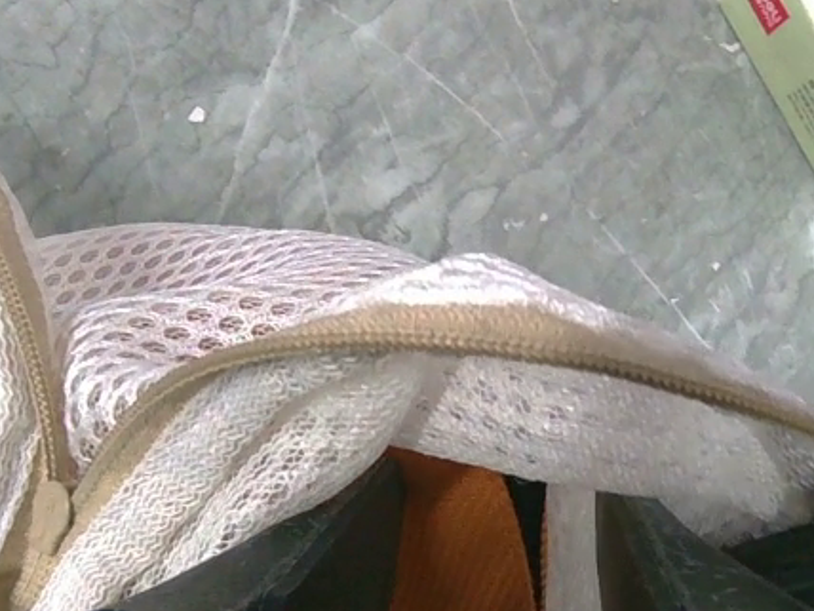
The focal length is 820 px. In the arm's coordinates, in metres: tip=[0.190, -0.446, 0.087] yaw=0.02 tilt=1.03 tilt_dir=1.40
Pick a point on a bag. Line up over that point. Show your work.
Bag: pixel (37, 413)
Spot straight below the gripper: (496, 478)
Error right in the picture ≈ -0.072 m
Error up in the picture ≈ 0.008 m
Picture right, in the arm's axes = (cos(yaw), sin(yaw)) = (cos(0.02), sin(0.02)) = (1.000, 0.020)
Picture up, in the arm's axes = (-sin(yaw), cos(yaw)) = (-0.020, 1.000)
Move = error right · picture right + error up · picture up = -0.072 · (1.000, 0.020) + 0.008 · (-0.020, 1.000) = (-0.072, 0.007) m
Target = tip + move = (0.190, -0.446) + (-0.072, 0.007) = (0.118, -0.439) m
Length of the move = √((-0.072)² + 0.007²) = 0.072 m
Already lined up (within 0.02 m)? 0.072 ≥ 0.02, so no
